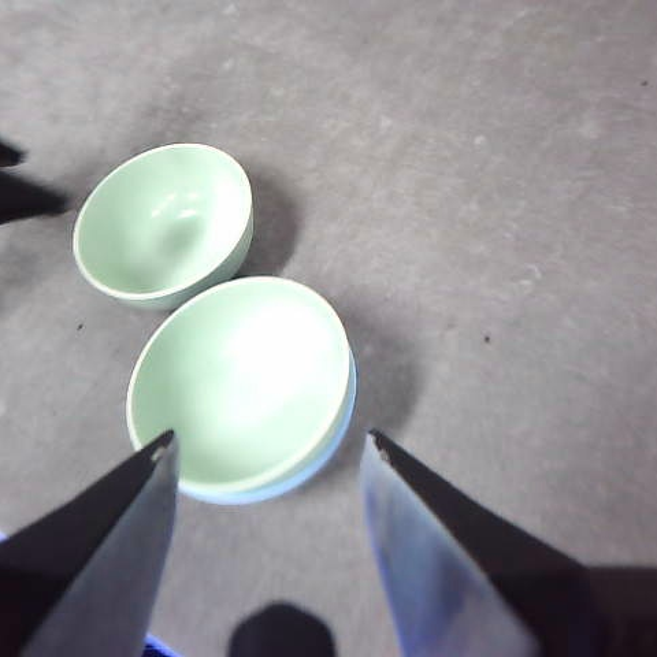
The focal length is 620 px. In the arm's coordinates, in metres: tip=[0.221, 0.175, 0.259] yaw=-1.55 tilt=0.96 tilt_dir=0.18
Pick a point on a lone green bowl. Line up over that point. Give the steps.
Lone green bowl: pixel (163, 221)
Where the gripper would land: (366, 615)
Offset right in the picture ≈ -0.140 m
Offset up in the picture ≈ 0.291 m
Picture right, in the arm's axes = (cos(yaw), sin(yaw)) = (cos(-1.55), sin(-1.55)) = (0.021, -1.000)
Picture up, in the arm's axes = (-sin(yaw), cos(yaw)) = (1.000, 0.021)
Move = offset right · picture right + offset up · picture up = -0.140 · (0.021, -1.000) + 0.291 · (1.000, 0.021) = (0.288, 0.146) m
New position = tip + move = (0.221, 0.175) + (0.288, 0.146) = (0.509, 0.321) m
Length of the move = √(0.288² + 0.146²) = 0.323 m
Lined up already (within 0.02 m)? 0.323 ≥ 0.02, so no
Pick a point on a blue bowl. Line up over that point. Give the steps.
Blue bowl: pixel (297, 477)
Where the gripper would land: (366, 615)
Offset right in the picture ≈ -0.027 m
Offset up in the picture ≈ 0.059 m
Picture right, in the arm's axes = (cos(yaw), sin(yaw)) = (cos(-1.55), sin(-1.55)) = (0.021, -1.000)
Picture up, in the arm's axes = (-sin(yaw), cos(yaw)) = (1.000, 0.021)
Move = offset right · picture right + offset up · picture up = -0.027 · (0.021, -1.000) + 0.059 · (1.000, 0.021) = (0.058, 0.028) m
New position = tip + move = (0.221, 0.175) + (0.058, 0.028) = (0.279, 0.203) m
Length of the move = √(0.058² + 0.028²) = 0.064 m
Lined up already (within 0.02 m)? 0.064 ≥ 0.02, so no
